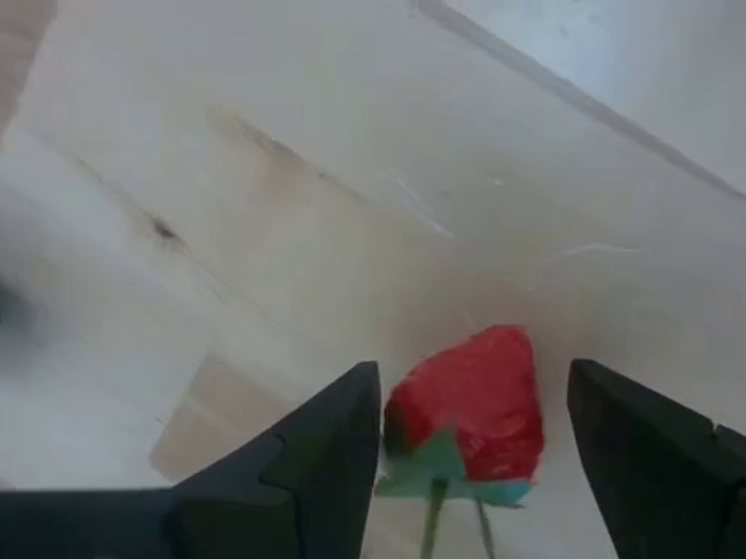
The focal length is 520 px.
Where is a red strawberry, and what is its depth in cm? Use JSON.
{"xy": [465, 403], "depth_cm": 9.0}
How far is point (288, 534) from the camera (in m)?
0.055
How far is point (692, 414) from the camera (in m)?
0.078
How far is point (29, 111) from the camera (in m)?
0.127
